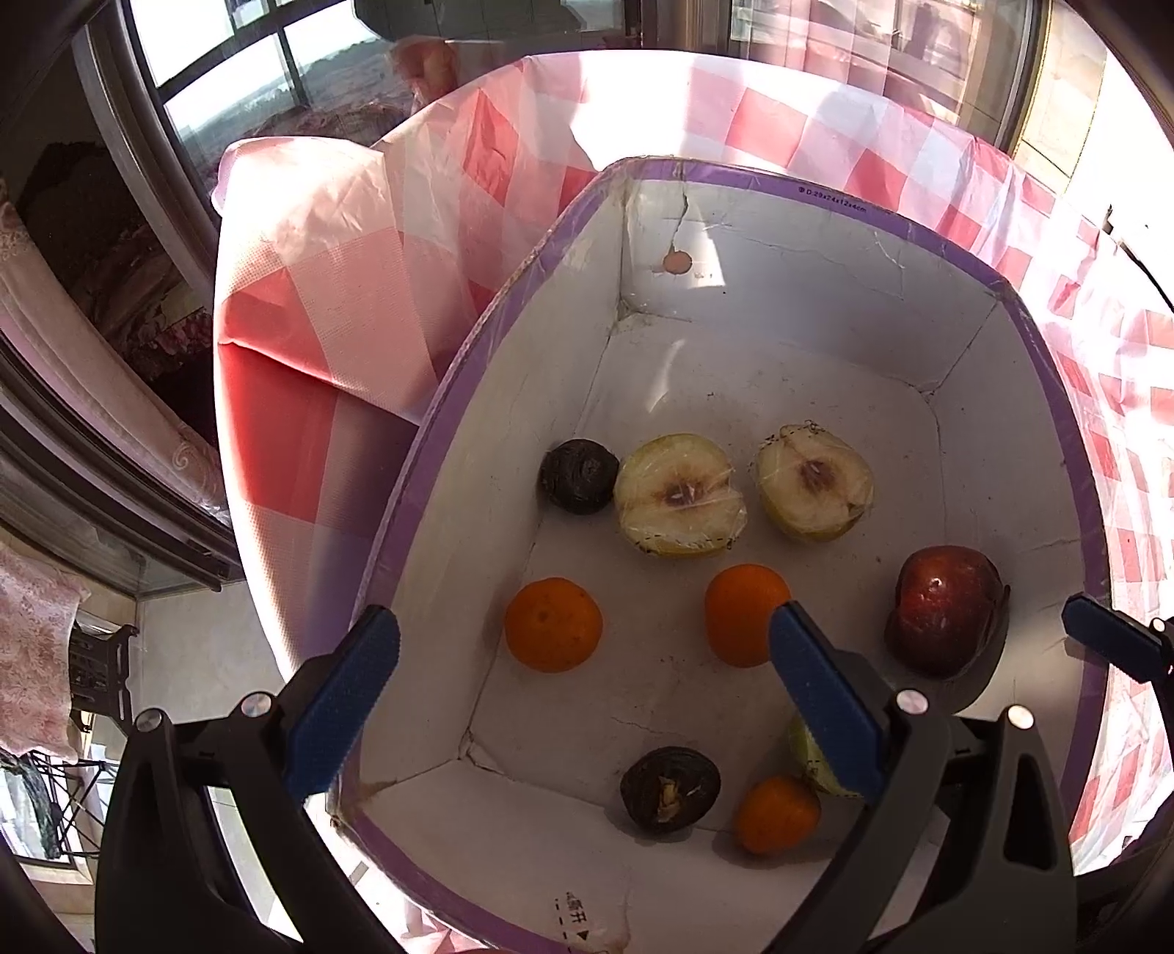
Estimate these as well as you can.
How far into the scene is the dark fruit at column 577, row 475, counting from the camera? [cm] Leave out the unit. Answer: 21.7
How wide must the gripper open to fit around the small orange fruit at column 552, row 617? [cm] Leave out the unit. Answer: 4.2
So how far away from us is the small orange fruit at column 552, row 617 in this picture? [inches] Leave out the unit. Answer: 7.3
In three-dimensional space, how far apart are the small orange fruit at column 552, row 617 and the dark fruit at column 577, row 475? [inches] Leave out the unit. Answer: 2.7
